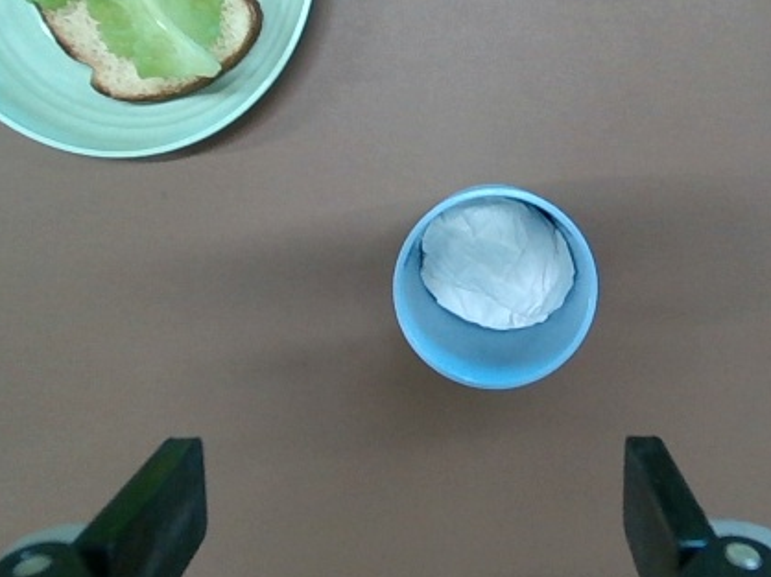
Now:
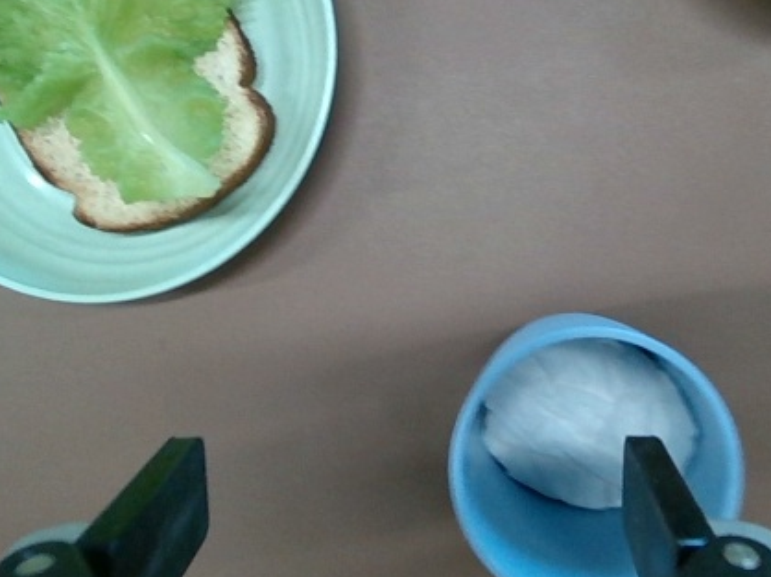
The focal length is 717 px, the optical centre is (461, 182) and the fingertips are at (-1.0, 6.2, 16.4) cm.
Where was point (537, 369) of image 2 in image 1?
[464, 225]
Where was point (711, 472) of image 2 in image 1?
[579, 300]
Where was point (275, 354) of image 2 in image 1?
[258, 209]
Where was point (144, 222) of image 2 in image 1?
[151, 94]
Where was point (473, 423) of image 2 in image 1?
[413, 260]
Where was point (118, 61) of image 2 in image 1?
out of view
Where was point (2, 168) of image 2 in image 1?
[27, 41]
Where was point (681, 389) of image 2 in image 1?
[568, 243]
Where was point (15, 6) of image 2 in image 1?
out of view
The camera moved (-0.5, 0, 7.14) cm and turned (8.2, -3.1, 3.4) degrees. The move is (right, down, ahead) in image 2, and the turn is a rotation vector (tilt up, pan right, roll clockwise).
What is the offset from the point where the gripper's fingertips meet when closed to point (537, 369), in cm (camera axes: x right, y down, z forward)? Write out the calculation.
Same point in image 1: (464, 225)
Lens distortion: small
Without the rotation = (464, 225) rotated by (-8.2, 3.1, -3.4) degrees = (509, 328)
Shift in y = 328 − 369 = -41 px
Pixels from centre = 328 − 182 = 146 px
Depth = (focal length × move down − pixels from centre × move ahead) ÷ shift = (717 × 0 − 146 × 7.14) ÷ (-41) = (0 − 1042.44) ÷ (-41) = -1042.44 ÷ (-41) = 25.4 cm
Right of the camera = (x − centre x) × depth ÷ focal length = (537 − 461) × 25.4 ÷ 717 = 2.7 cm
Down from the camera = (y − centre y) × depth ÷ focal length = (369 − 182) × 25.4 ÷ 717 = 6.6 cm
Offset = (right, down, depth) − fingertips = (2.7, 6.6, 25.4) − (-1.0, 6.2, 16.4) = (3.7, 0.4, 9.0) cm
Between the fingers? no
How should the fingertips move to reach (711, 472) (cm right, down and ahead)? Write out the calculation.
Same point in image 1: (579, 300)
Lens distortion: small
Without the rotation = (579, 300) rotated by (-8.2, 3.1, -3.4) degrees = (634, 402)
Shift in x = 634 − 711 = -77 px
Pixels from centre = 634 − 461 = 173 px
Depth = (focal length × move right − pixels from centre × move ahead) ÷ shift = (717 × (-0.5) − 173 × 7.14) ÷ (-77) = (-358.5 − 1235.22) ÷ (-77) = -1593.72 ÷ (-77) = 20.7 cm
Right of the camera = (x − centre x) × depth ÷ focal length = (711 − 461) × 20.7 ÷ 717 = 7.2 cm
Down from the camera = (y − centre y) × depth ÷ focal length = (472 − 182) × 20.7 ÷ 717 = 8.4 cm
Offset = (right, down, depth) − fingertips = (7.2, 8.4, 20.7) − (-1.0, 6.2, 16.4) = (8.2, 2.2, 4.3) cm
Between the fingers? no
